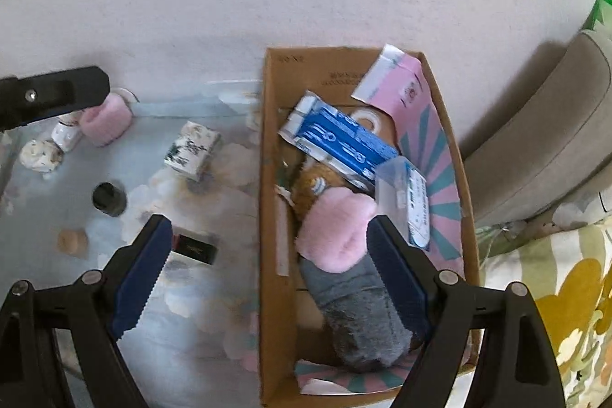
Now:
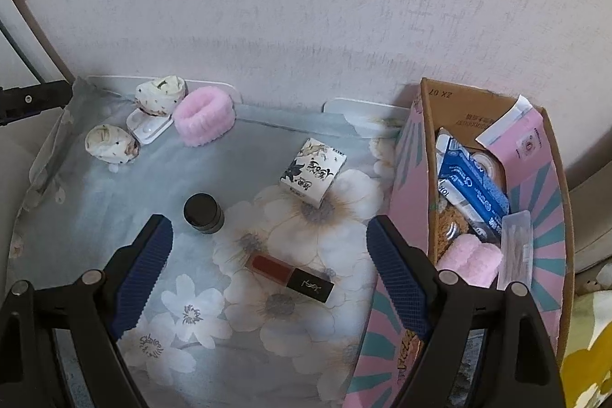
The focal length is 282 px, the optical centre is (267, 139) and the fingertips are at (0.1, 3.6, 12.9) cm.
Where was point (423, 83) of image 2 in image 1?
[268, 53]
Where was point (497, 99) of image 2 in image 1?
[357, 53]
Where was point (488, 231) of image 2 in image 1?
[366, 183]
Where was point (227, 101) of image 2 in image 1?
[121, 102]
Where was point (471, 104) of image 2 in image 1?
[330, 63]
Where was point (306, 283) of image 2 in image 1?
[189, 247]
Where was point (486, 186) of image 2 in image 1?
[361, 139]
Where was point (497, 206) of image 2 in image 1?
[377, 157]
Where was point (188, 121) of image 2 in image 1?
[91, 125]
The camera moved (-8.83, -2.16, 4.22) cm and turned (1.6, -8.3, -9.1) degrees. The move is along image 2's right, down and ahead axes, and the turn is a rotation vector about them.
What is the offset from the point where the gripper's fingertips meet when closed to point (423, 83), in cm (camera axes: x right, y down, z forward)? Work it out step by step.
In image 1: (268, 53)
Lens distortion: too large to triangulate
Depth: about 22.0 cm
Right of the camera: about 13.9 cm
Down from the camera: about -5.0 cm
Offset = (right, down, depth) - fingertips = (13.9, -5.0, 22.0) - (0.1, 3.6, 12.9) = (13.8, -8.6, 9.1) cm
Is that point where the fingertips would close? no
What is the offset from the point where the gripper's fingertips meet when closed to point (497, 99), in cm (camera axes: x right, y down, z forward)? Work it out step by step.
In image 1: (357, 53)
Lens distortion: too large to triangulate
Depth: about 20.9 cm
Right of the camera: about 22.9 cm
Down from the camera: about -4.0 cm
Offset = (right, down, depth) - fingertips = (22.9, -4.0, 20.9) - (0.1, 3.6, 12.9) = (22.8, -7.6, 8.0) cm
Is that point where the fingertips would close? no
